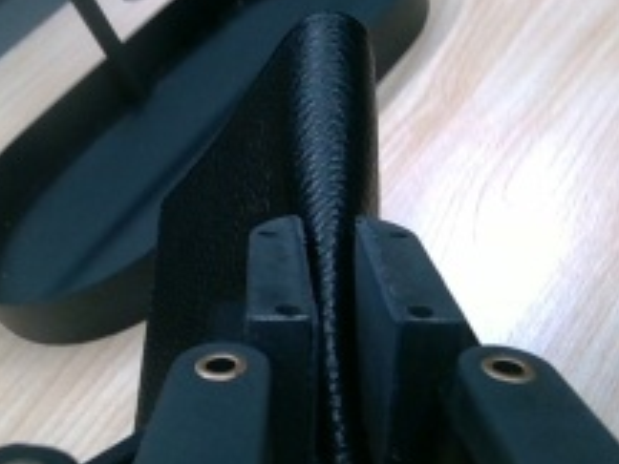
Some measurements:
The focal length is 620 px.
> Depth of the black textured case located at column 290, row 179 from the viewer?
about 14.2 cm
